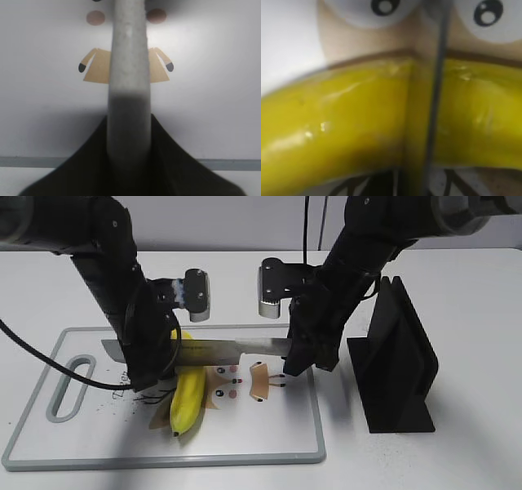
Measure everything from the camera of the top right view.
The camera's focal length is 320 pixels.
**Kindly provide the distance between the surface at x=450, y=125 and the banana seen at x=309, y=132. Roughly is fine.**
Around 4 centimeters.

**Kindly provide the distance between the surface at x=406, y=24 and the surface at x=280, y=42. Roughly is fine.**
Around 4 centimeters.

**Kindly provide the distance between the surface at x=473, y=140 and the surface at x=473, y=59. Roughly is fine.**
Around 3 centimeters.

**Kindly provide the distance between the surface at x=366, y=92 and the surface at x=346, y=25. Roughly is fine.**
Around 3 centimeters.

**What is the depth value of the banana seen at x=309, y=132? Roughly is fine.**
Roughly 9 centimeters.

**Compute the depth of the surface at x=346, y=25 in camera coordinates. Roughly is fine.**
It's roughly 11 centimeters from the lens.

